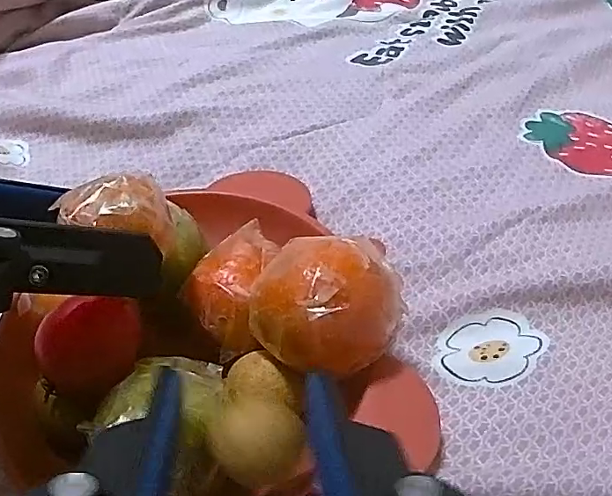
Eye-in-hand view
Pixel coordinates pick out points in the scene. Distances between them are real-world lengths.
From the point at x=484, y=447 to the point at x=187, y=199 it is 153 mm.
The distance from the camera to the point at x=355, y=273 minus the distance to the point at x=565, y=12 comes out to -240 mm.
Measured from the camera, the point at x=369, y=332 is 144 mm away.
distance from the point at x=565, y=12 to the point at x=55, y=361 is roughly 444 mm
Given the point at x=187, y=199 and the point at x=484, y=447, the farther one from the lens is the point at x=187, y=199.
